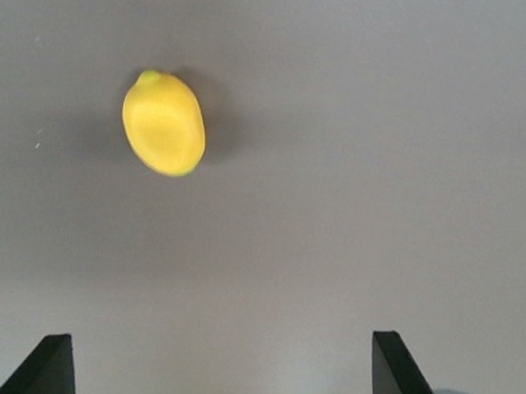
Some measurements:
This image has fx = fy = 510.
- How far in front of the end effector tip, along its axis, is the yellow lemon? Measure in centimetres. Tell me briefly.
- 24.6cm more.
- How far above or below the gripper's pointing line does the yellow lemon sit in the in-hand camera? Measure in centimetres. Tell me briefly.
- 6.9cm up.
- Which way is the yellow lemon from the gripper, left or right? Tell me briefly.
- The yellow lemon? left.
